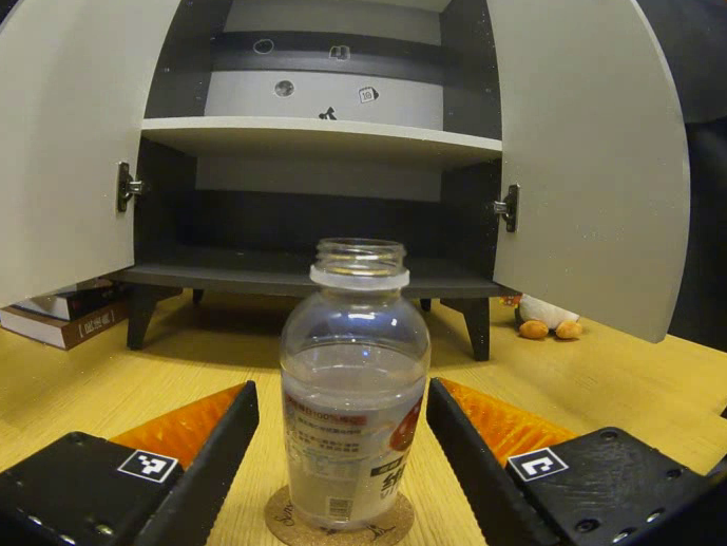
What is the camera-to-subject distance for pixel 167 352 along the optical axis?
0.390 metres

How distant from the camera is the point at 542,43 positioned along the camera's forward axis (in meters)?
0.255

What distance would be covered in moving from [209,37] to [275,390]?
677 mm

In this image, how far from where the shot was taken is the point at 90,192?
22.8 centimetres

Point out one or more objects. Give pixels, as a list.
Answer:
- wooden table [18,381]

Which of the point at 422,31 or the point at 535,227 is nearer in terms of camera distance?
the point at 535,227

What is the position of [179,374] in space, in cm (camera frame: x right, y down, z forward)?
(-21.4, 14.3, 34.3)

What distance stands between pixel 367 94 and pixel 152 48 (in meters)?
0.427

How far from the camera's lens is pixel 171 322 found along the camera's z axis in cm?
48.9

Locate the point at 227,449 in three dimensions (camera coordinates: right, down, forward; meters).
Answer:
(-0.050, 0.078, 0.105)

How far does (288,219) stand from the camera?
0.609 metres

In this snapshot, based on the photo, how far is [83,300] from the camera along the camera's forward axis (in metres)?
0.345

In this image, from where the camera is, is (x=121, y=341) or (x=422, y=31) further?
(x=422, y=31)

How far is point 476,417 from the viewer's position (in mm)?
121

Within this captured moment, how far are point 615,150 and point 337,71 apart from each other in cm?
54.8

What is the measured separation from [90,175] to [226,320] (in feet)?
1.210

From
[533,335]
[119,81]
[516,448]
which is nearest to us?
[516,448]

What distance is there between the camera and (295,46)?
0.521m
